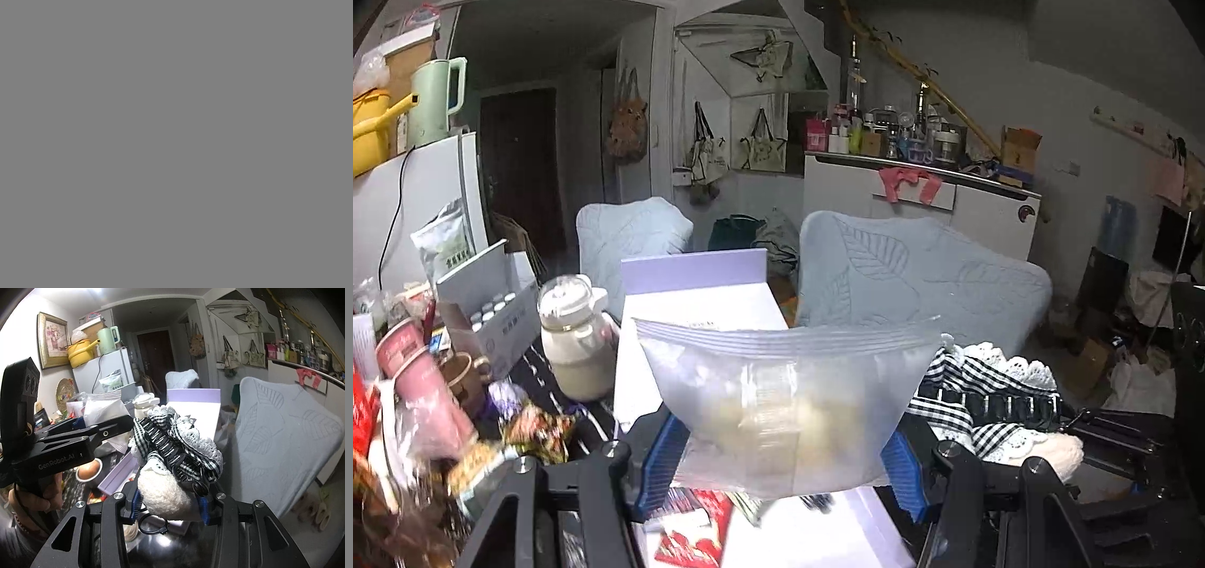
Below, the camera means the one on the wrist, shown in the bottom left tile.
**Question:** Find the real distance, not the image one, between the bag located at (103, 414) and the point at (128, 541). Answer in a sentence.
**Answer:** Taking depth into account, the bag located at (103, 414) and the point at (128, 541) are 10.2 inches apart.

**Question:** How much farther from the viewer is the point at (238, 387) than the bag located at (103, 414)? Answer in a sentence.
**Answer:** How much farther the point at (238, 387) is than the bag located at (103, 414) from the camera: 62.2 inches.

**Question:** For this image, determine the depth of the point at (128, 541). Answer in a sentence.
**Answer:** Seen from the camera, the point at (128, 541) lies at a depth of 8.0 inches.

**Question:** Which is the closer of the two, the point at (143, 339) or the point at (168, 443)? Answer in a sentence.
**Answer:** Out of the point at (143, 339) and the point at (168, 443), closest to the camera is the point at (168, 443).

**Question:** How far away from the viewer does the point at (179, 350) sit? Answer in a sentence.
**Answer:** In this image, the depth of the point at (179, 350) is roughly 118.4 inches.

